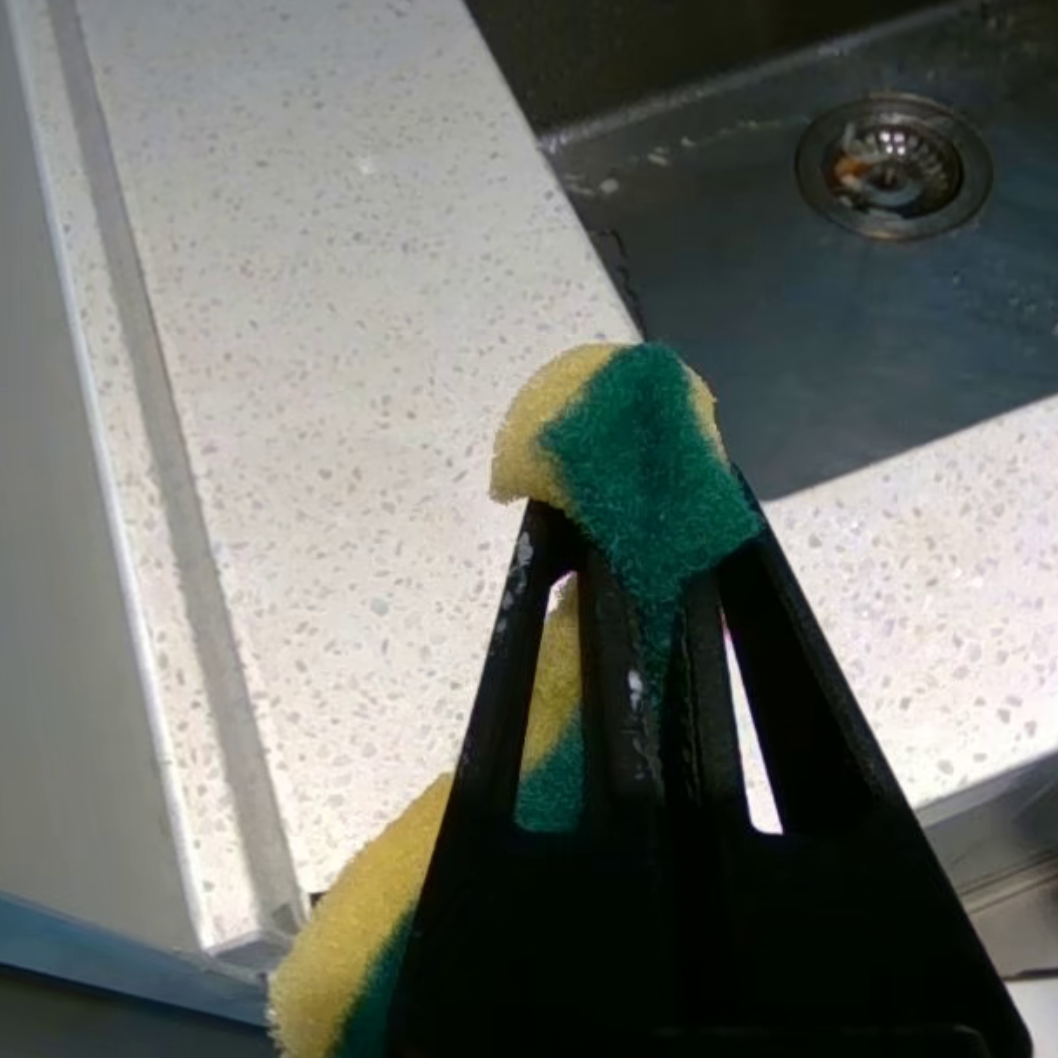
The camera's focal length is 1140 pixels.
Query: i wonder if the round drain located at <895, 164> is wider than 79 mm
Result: Yes
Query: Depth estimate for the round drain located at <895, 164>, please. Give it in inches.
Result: 26.5 in
